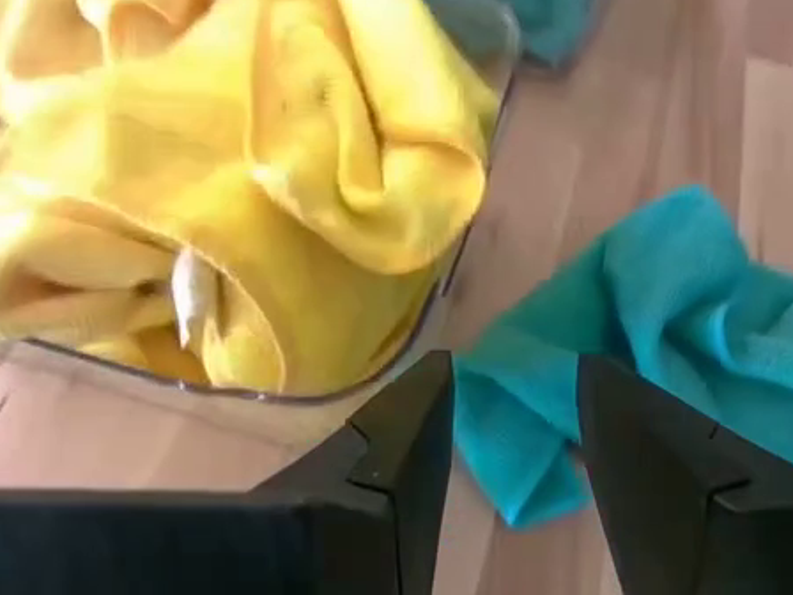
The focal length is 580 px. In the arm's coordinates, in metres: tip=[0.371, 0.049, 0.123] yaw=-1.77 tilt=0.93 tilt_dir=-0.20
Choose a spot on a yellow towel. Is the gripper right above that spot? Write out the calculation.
Yellow towel: pixel (144, 117)
Going straight down, the gripper lands at: (497, 518)
Error right in the image ≈ -0.092 m
Error up in the image ≈ 0.068 m
Image right, in the arm's axes = (cos(yaw), sin(yaw)) = (cos(-1.77), sin(-1.77)) = (-0.198, -0.980)
Image up, in the arm's axes = (-sin(yaw), cos(yaw)) = (0.980, -0.198)
Move = error right × image right + error up × image up = -0.092 × (-0.198, -0.980) + 0.068 × (0.980, -0.198) = (0.085, 0.077) m
New position = tip + move = (0.371, 0.049) + (0.085, 0.077) = (0.456, 0.126) m
Length of the move = √(0.085² + 0.077²) = 0.115 m
Lined up (within 0.02 m)? 0.115 ≥ 0.02, so no
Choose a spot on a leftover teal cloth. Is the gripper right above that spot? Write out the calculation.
Leftover teal cloth: pixel (739, 335)
Going straight down, the gripper lands at: (497, 518)
Error right in the image ≈ 0.096 m
Error up in the image ≈ 0.062 m
Image right, in the arm's axes = (cos(yaw), sin(yaw)) = (cos(-1.77), sin(-1.77)) = (-0.198, -0.980)
Image up, in the arm's axes = (-sin(yaw), cos(yaw)) = (0.980, -0.198)
Move = error right × image right + error up × image up = 0.096 × (-0.198, -0.980) + 0.062 × (0.980, -0.198) = (0.042, -0.106) m
New position = tip + move = (0.371, 0.049) + (0.042, -0.106) = (0.413, -0.057) m
Length of the move = √(0.042² + (-0.106)²) = 0.114 m
Lined up (within 0.02 m)? 0.114 ≥ 0.02, so no
